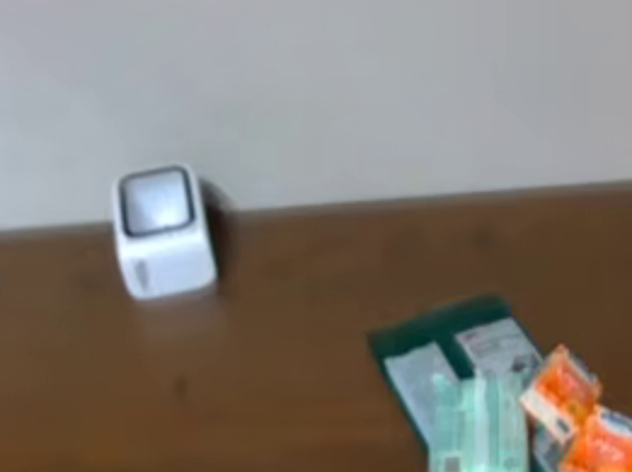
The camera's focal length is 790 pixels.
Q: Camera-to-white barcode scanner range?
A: 80.4 centimetres
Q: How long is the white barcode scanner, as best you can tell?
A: 13.4 centimetres
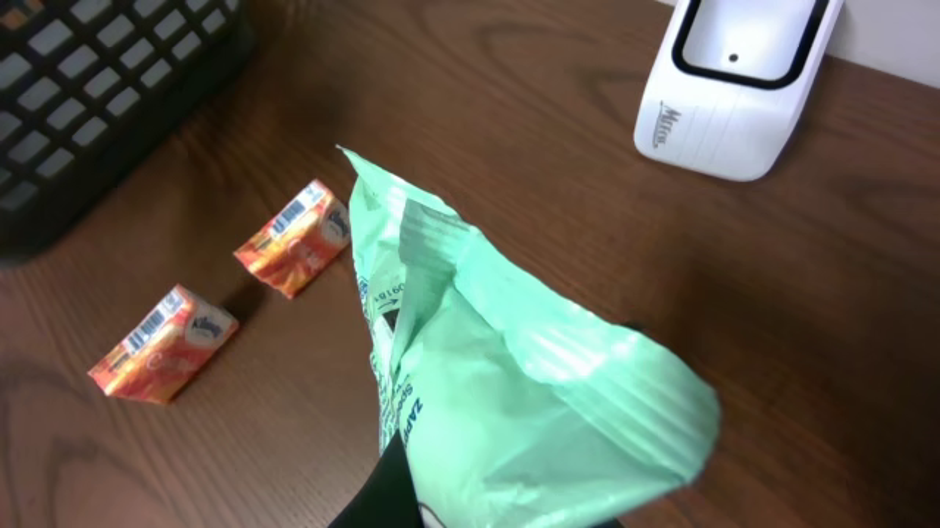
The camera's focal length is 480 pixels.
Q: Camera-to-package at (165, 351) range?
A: 29.8 centimetres
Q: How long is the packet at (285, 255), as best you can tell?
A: 7.2 centimetres
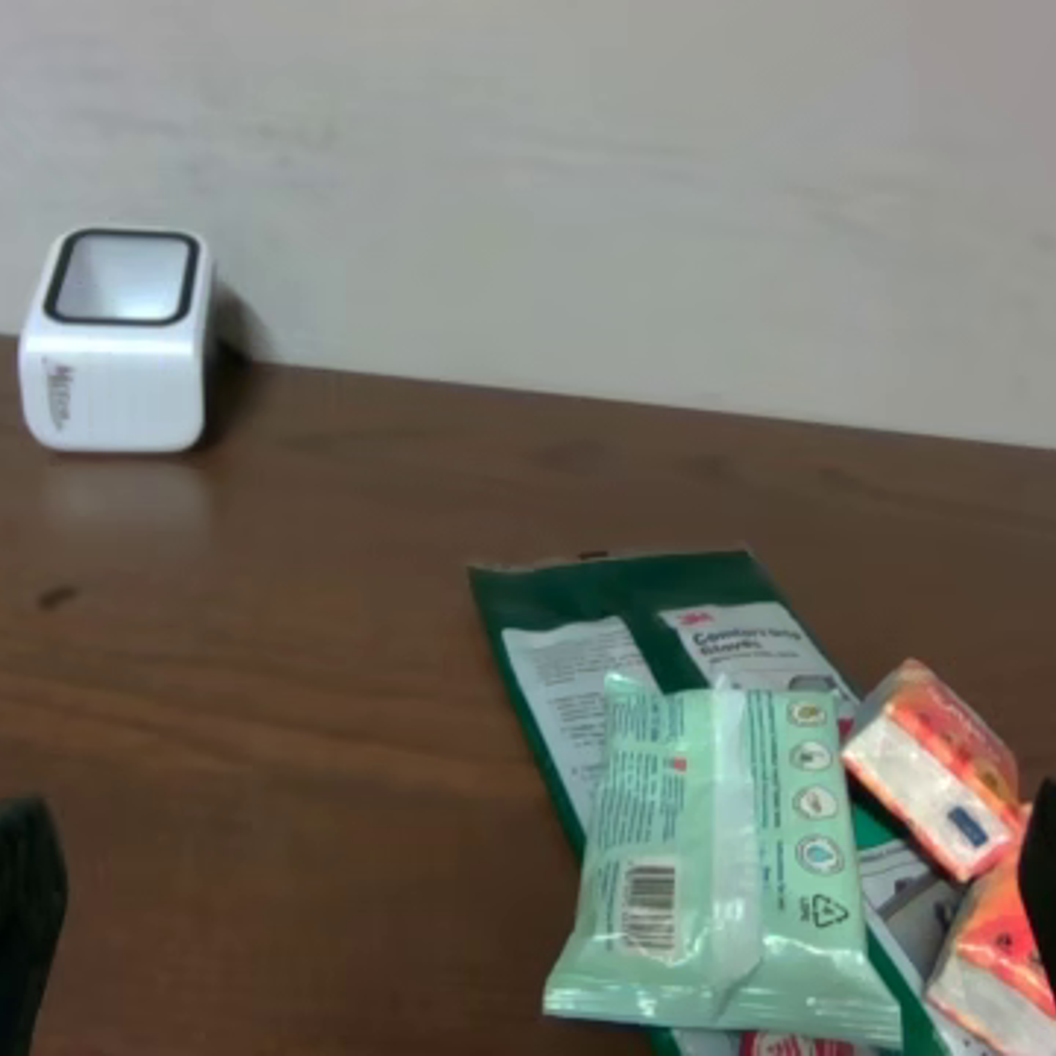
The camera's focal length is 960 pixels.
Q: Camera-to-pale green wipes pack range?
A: 24.2 centimetres
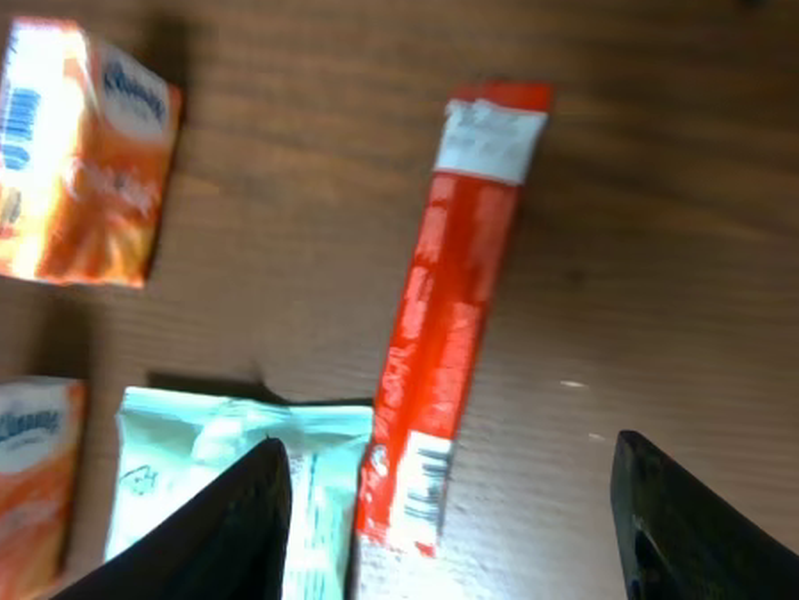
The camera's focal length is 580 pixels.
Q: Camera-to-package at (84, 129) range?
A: 16.5 centimetres
